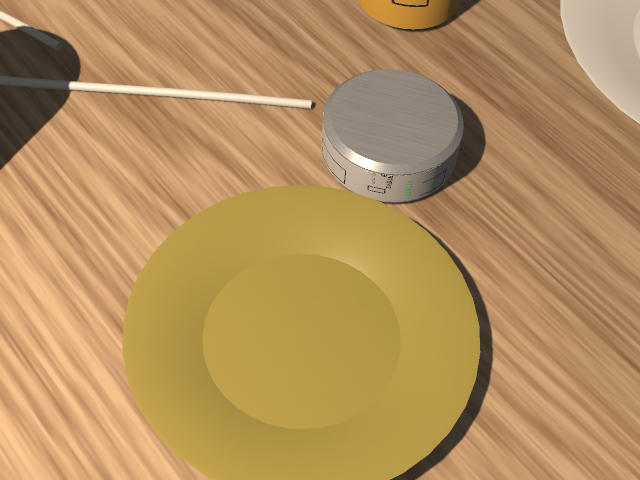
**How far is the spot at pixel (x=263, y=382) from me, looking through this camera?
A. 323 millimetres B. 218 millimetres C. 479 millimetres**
C. 479 millimetres

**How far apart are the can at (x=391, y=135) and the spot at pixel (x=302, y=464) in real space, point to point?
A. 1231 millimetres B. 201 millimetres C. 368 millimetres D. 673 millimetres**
B. 201 millimetres

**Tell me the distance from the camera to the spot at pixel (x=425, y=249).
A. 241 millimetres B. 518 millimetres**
B. 518 millimetres

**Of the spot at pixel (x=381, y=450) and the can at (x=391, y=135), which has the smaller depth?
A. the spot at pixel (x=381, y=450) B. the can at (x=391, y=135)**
A. the spot at pixel (x=381, y=450)

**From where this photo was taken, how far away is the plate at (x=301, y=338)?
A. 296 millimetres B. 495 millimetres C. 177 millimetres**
B. 495 millimetres

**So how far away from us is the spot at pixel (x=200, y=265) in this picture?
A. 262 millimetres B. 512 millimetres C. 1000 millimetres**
B. 512 millimetres

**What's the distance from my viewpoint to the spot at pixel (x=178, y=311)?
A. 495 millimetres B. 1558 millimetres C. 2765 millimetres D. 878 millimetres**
A. 495 millimetres

